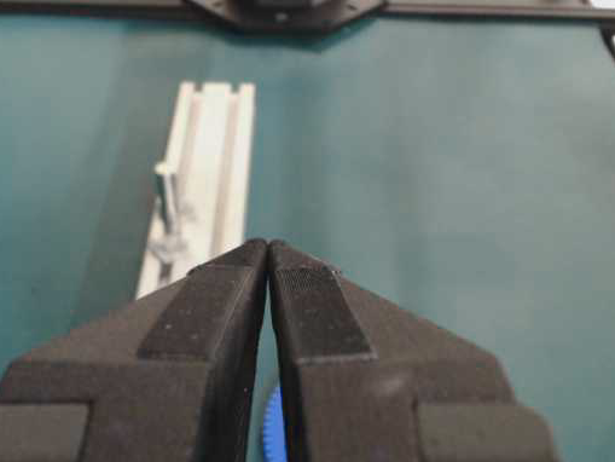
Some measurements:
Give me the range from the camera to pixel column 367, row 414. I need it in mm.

Roughly 89 millimetres.

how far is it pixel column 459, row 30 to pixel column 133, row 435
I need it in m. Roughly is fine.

Roughly 0.56 metres.

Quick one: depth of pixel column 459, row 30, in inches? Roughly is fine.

Roughly 23 inches.

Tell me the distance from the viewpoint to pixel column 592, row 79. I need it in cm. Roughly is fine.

Roughly 56 centimetres.

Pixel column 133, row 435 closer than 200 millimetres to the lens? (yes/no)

Yes.

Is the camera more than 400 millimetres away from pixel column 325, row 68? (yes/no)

Yes.

